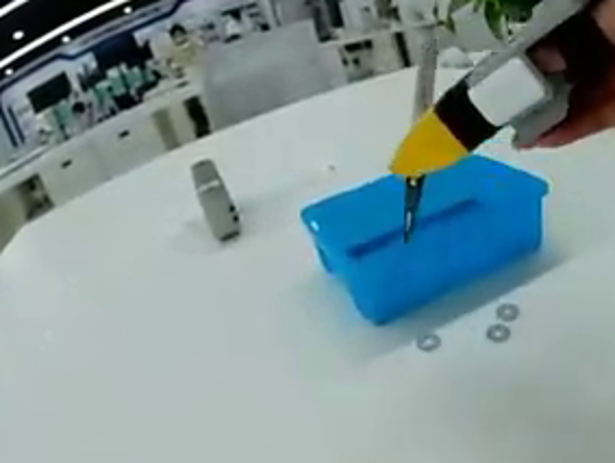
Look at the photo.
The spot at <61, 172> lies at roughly 240.2 cm from the camera.
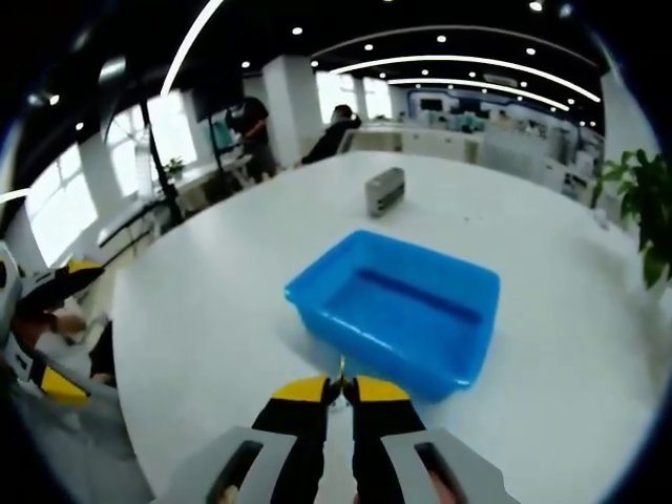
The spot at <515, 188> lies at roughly 51.8 cm from the camera.
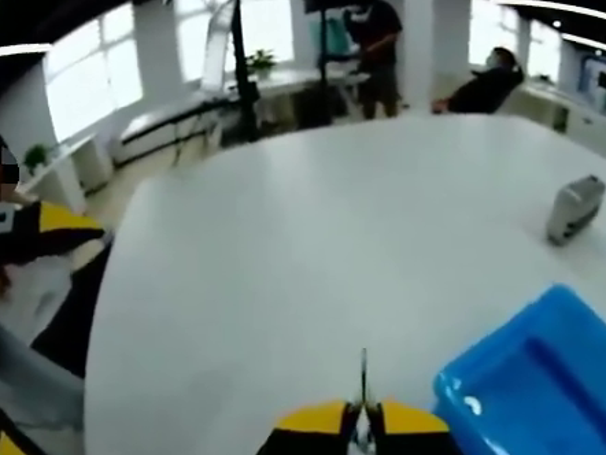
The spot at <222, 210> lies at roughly 38.7 cm from the camera.
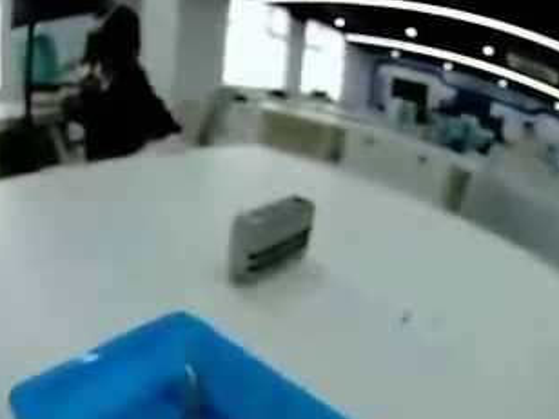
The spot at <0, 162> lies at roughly 204.8 cm from the camera.
